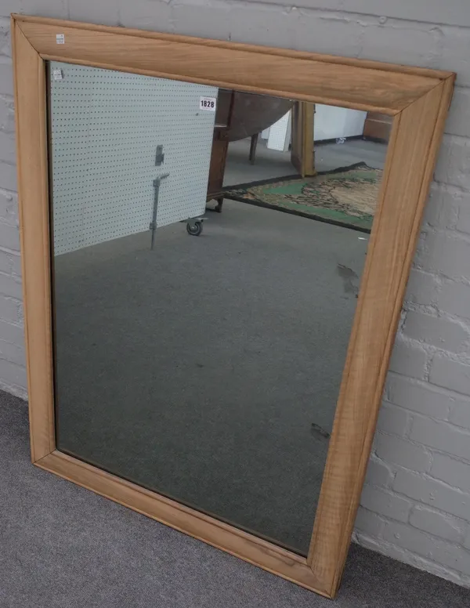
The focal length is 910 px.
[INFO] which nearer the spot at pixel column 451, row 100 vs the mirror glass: spot at pixel column 451, row 100
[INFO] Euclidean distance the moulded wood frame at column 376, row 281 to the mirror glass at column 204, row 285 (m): 0.37
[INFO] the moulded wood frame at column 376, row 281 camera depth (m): 1.64
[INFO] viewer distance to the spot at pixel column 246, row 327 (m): 1.83
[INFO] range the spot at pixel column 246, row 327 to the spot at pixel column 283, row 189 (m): 0.29
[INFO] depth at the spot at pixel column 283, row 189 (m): 1.73
